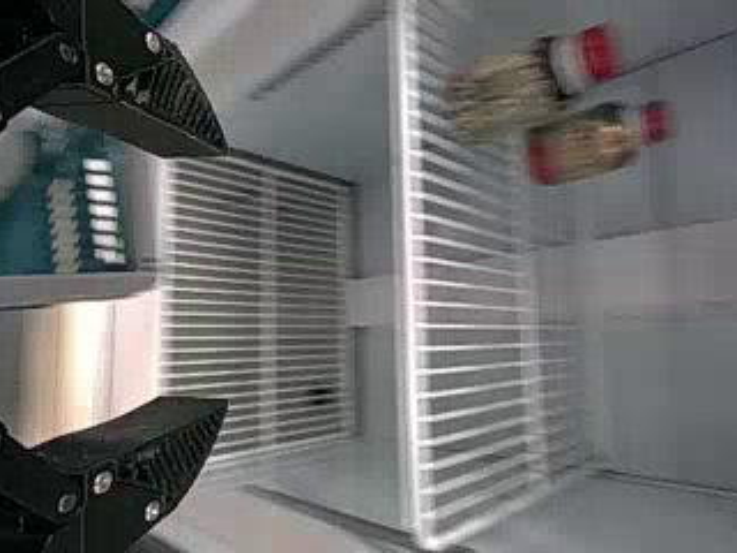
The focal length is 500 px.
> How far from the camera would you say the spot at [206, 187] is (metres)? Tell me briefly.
Roughly 0.782 meters from the viewpoint.
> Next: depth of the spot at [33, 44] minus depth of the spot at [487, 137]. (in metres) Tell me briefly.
Approximately -0.312 meters.
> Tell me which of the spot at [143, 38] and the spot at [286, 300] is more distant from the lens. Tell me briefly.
I think the spot at [286, 300].
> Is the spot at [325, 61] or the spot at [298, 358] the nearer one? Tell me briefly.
The spot at [325, 61], I think.
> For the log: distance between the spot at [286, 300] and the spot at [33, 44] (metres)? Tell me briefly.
It comes to 0.759 meters.
